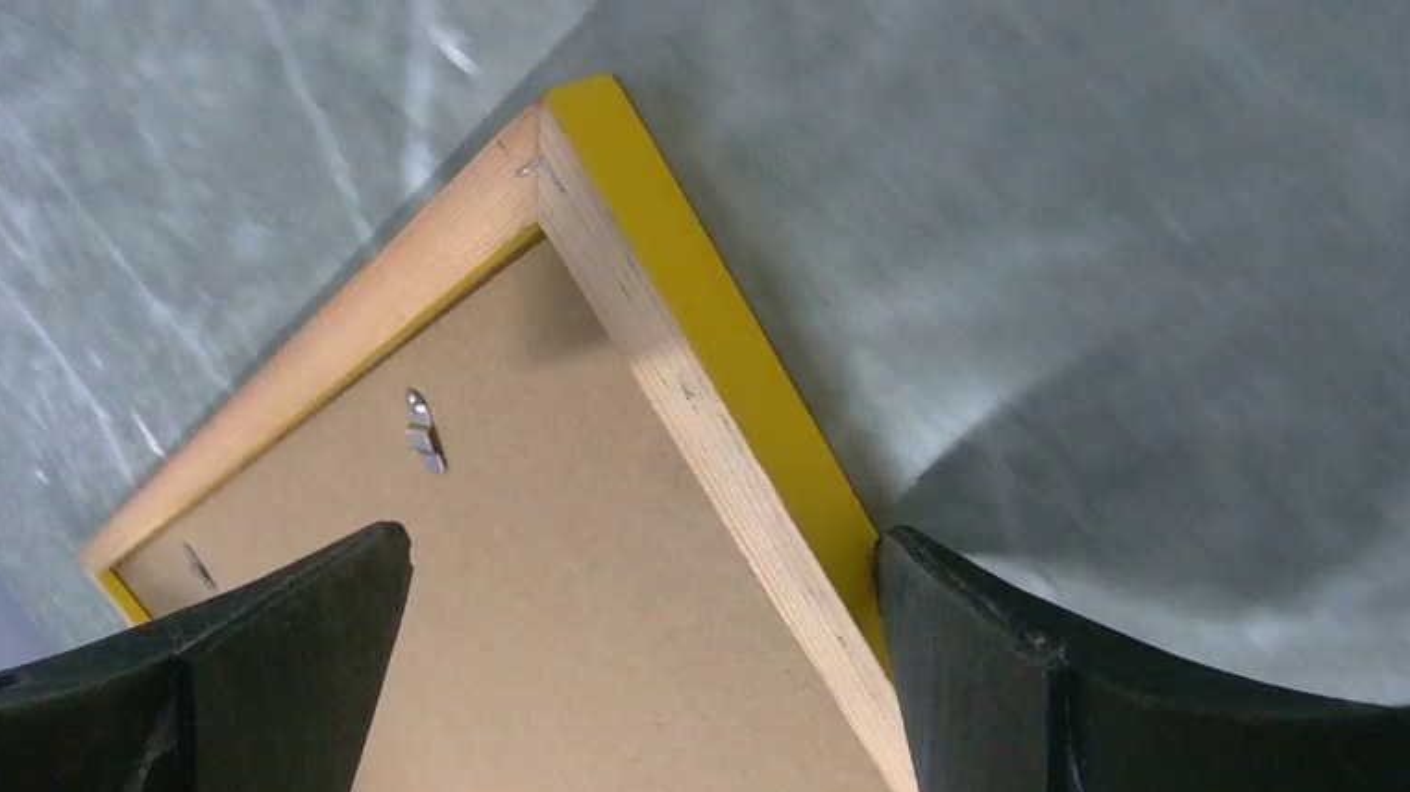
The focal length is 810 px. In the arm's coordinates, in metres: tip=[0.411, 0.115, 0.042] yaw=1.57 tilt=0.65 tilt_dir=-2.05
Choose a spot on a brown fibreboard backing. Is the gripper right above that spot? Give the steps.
Brown fibreboard backing: at (615, 748)
Going straight down, the gripper lands at: (700, 485)
Gap right in the image ≈ -0.026 m
Gap up in the image ≈ -0.104 m
Image right, in the arm's axes = (cos(yaw), sin(yaw)) = (cos(1.57), sin(1.57)) = (0.001, 1.000)
Image up, in the arm's axes = (-sin(yaw), cos(yaw)) = (-1.000, 0.001)
Move = gap right × image right + gap up × image up = -0.026 × (0.001, 1.000) + (-0.104) × (-1.000, 0.001) = (0.104, -0.026) m
Goal = tip + move = (0.411, 0.115) + (0.104, -0.026) = (0.515, 0.089) m
Distance to move = √(0.104² + (-0.026)²) = 0.107 m
Lined up (within 0.02 m)? 0.107 ≥ 0.02, so no
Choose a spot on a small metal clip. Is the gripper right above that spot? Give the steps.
Small metal clip: at (419, 417)
Going straight down, the gripper lands at: (700, 485)
Gap right in the image ≈ -0.084 m
Gap up in the image ≈ -0.012 m (measured in the arm's xy plane; from this camera angle, the point appears above the landing spot)
Image right, in the arm's axes = (cos(yaw), sin(yaw)) = (cos(1.57), sin(1.57)) = (0.001, 1.000)
Image up, in the arm's axes = (-sin(yaw), cos(yaw)) = (-1.000, 0.001)
Move = gap right × image right + gap up × image up = -0.084 × (0.001, 1.000) + (-0.012) × (-1.000, 0.001) = (0.012, -0.084) m
Goal = tip + move = (0.411, 0.115) + (0.012, -0.084) = (0.423, 0.031) m
Distance to move = √(0.012² + (-0.084)²) = 0.085 m
Lined up (within 0.02 m)? 0.085 ≥ 0.02, so no
